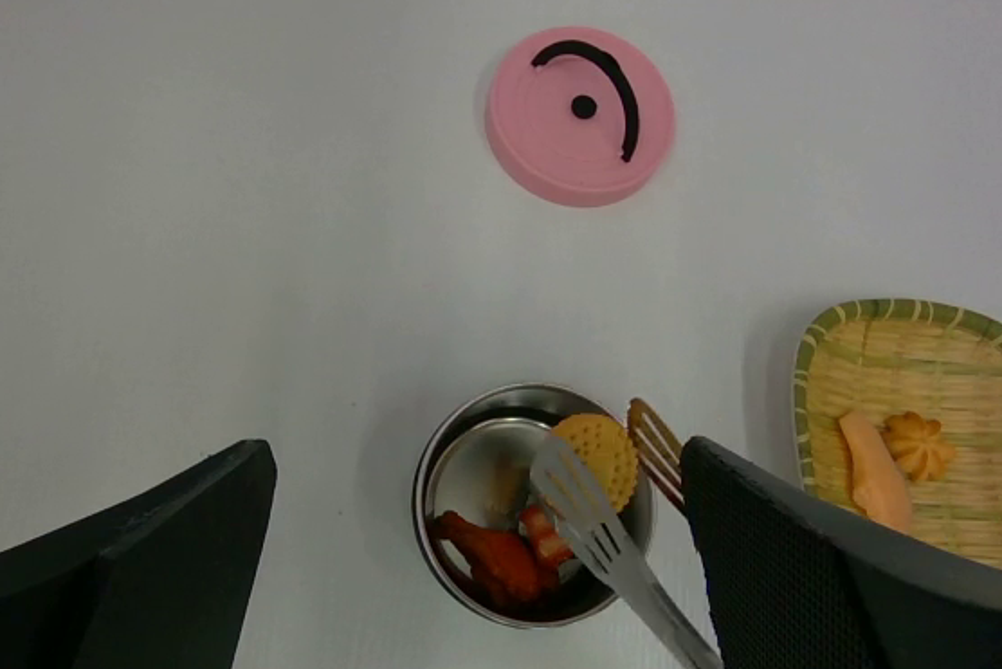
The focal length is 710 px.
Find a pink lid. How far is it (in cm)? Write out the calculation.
Pixel: (579, 110)
Edges: (487, 117), (673, 117)
Apparent span = 673 - 487 = 186 px
Real span ≈ 12.4 cm
Distance from the camera = focal length · real span / apparent span = 710 · 12.4 / 186 = 47.3 cm
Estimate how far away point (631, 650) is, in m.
0.387
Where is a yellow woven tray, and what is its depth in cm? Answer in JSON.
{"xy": [883, 356], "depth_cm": 43.2}
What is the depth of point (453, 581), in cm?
34.0
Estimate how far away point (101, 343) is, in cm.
39.3
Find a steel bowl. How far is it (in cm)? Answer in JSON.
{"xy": [471, 473], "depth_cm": 39.1}
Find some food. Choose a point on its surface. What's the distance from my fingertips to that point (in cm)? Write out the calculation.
Where the fingertips would meet: pixel (471, 456), depth ≈ 14.9 cm
Food: pixel (916, 444), depth ≈ 41.7 cm
Ahead = object depth - fingertip depth = 41.7 - 14.9 = 26.8 cm
Right of the fingertips ≈ 26.8 cm
Down from the fingertips ≈ 2.8 cm
Distance = √(ahead² + right² + down²) = √(26.8² + 26.8² + 2.8²) = 38.0 cm
